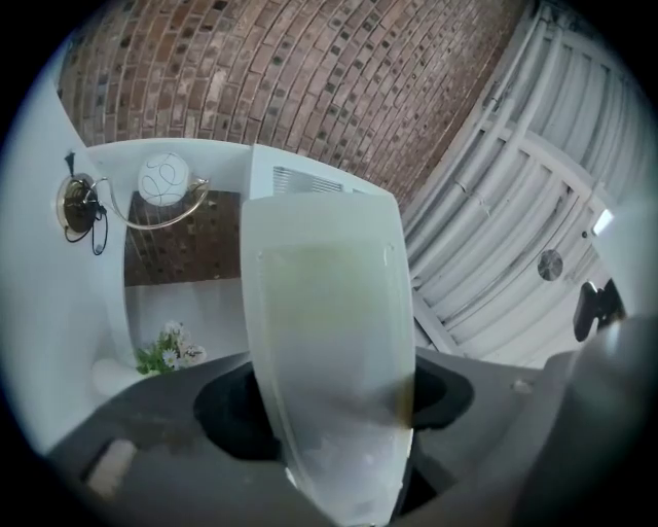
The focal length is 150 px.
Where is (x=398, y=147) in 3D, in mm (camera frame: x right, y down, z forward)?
(391, -696, 741)

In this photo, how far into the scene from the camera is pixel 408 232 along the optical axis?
48.24 inches

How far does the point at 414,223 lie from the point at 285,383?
1.378 m

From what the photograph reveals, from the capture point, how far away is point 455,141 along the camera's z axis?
79.2cm

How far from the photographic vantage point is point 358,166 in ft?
2.463

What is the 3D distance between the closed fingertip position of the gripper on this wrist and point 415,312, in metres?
1.541

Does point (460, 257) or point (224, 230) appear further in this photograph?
point (460, 257)

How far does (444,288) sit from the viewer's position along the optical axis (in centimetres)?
132.1

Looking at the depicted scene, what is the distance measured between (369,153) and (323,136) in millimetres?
286

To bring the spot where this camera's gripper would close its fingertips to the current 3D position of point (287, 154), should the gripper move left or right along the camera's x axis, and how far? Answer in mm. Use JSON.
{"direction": "left", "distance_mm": 133}

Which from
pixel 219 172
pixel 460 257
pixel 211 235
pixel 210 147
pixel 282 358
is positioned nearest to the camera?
pixel 282 358

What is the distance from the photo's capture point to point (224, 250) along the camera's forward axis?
0.748 meters

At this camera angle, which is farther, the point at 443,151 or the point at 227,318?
the point at 443,151

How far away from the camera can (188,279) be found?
2.414 feet

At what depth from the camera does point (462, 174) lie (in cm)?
80.4

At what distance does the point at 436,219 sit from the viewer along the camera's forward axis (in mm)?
1005

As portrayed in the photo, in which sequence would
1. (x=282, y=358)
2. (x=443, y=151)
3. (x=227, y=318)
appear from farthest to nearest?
(x=443, y=151)
(x=227, y=318)
(x=282, y=358)

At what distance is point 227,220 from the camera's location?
64.7 cm

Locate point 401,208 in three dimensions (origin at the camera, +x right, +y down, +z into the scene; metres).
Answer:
(0.584, -0.482, 1.193)

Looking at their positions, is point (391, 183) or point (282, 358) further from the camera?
point (391, 183)

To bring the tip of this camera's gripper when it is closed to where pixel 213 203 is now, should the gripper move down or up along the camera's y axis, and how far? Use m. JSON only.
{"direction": "up", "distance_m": 0.328}

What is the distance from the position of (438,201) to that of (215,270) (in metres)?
1.619

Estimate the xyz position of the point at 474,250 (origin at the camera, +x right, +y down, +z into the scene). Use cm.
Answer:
(124.7, -13.3, 107.1)

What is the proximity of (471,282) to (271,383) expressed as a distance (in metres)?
1.654

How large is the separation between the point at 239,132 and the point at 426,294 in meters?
1.880

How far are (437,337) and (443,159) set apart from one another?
151.5 centimetres

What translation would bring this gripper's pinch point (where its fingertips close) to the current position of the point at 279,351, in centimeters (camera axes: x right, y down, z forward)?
(-3.1, -1.5, -4.8)
